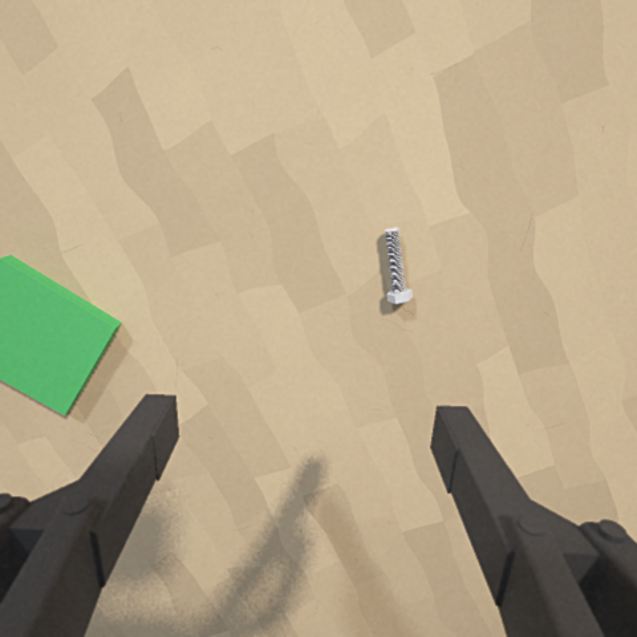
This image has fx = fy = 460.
The sideways correction needed to align the end effector with the tile is 5 inches to the left.
Measured from the camera, the tile is 8 inches away.
The approach-axis offset between the TCP and the bolt is 3 inches.
In this image, the bolt sits on the gripper's right.
Distance from the claw tips to the point at (453,5) is estimated at 6 inches.
Moving straight along its axis, the tool tip reaches the level of the point at (430,5) after 3 inches.
Measured from the camera, the point at (252,153) is 7 inches away.
I need to move sideways to line up with the point at (252,153), and the move is 1 inch to the left.
